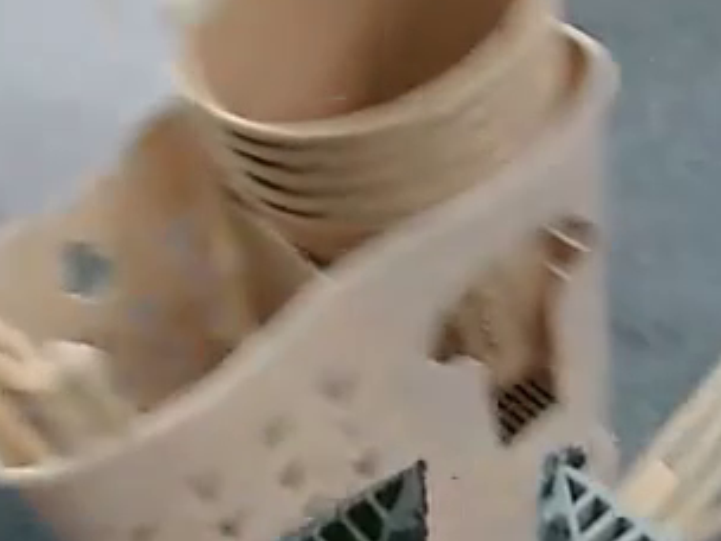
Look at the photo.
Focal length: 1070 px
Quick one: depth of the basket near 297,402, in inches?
8.2 in

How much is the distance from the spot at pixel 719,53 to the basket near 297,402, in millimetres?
327 mm

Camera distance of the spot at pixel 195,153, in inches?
9.9 in

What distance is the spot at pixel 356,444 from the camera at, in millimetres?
229 mm

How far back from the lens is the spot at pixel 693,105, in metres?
0.442 m

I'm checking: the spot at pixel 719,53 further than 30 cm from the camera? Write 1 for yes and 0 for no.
1

